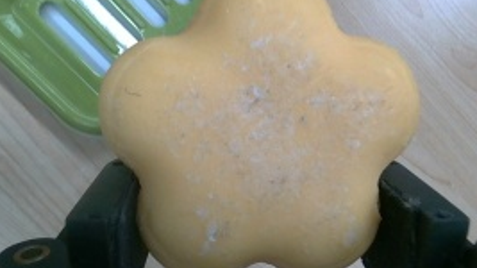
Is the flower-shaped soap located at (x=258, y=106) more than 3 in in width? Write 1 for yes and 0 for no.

0

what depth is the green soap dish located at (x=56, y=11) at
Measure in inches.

6.6 in

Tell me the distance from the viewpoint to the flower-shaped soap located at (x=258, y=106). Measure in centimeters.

7.0 cm

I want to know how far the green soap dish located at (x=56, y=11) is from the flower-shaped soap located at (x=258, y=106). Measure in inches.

5.5 in

